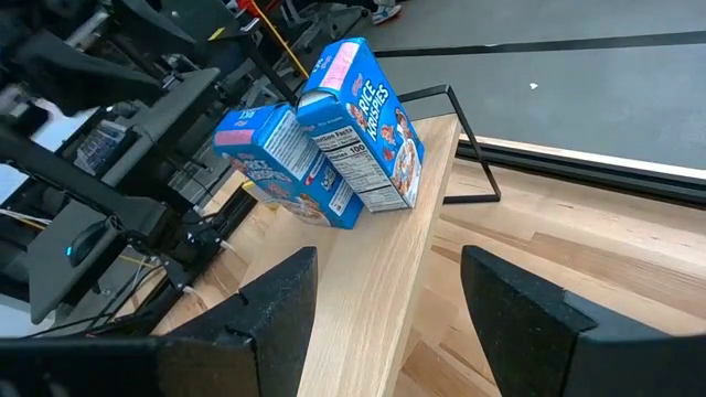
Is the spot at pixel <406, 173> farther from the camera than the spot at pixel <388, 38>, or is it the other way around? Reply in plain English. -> I think the spot at pixel <388, 38>.
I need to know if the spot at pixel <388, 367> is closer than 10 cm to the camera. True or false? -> false
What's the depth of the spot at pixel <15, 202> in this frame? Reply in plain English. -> It's 251.5 cm away.
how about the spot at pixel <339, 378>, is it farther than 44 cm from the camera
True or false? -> false
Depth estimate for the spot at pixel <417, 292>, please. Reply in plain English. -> About 26.5 cm from the camera.
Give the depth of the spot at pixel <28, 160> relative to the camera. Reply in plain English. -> Looks like 49.8 cm.
